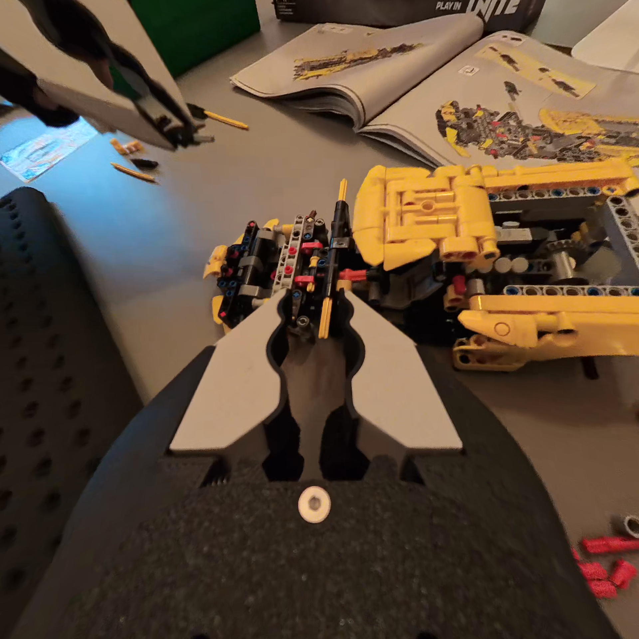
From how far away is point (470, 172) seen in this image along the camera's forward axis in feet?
0.453

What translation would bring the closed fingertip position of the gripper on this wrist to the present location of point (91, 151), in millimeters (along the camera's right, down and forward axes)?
(-310, -213, 213)

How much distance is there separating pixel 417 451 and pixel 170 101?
225 mm

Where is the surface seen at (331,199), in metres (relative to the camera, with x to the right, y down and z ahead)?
(0.011, -0.108, 0.241)

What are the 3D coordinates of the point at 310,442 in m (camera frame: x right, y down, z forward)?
(-0.005, 0.070, 0.153)

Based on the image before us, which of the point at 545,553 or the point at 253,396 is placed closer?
the point at 545,553

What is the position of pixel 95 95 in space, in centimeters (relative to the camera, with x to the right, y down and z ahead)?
(-12.3, -12.3, 14.7)

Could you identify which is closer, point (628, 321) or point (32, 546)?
point (628, 321)

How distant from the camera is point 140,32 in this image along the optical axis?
0.500 ft

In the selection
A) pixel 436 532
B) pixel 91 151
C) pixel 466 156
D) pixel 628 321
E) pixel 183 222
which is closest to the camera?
pixel 436 532

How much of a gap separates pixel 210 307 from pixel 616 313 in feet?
0.757

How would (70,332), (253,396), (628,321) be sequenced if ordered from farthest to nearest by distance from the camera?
1. (70,332)
2. (628,321)
3. (253,396)

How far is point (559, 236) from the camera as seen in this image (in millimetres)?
157

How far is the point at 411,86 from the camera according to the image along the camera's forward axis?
0.277 metres

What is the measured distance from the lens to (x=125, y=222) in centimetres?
27.9

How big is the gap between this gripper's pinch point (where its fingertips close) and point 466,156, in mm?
193

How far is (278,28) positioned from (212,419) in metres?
0.632

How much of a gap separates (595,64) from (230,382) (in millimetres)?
426

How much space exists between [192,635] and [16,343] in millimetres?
264

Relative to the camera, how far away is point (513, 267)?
0.452 feet

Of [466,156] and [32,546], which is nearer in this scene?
[32,546]

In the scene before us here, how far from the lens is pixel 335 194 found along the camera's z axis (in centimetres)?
24.3

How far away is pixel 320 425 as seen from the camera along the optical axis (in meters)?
0.156

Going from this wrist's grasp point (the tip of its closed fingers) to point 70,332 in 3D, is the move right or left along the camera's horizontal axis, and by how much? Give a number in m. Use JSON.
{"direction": "left", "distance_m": 0.182}

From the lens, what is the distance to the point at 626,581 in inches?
4.17

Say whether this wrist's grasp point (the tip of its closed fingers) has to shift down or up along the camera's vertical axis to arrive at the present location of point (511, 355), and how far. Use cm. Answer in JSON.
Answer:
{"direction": "down", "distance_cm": 3.3}

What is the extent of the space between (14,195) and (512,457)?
48.5 cm
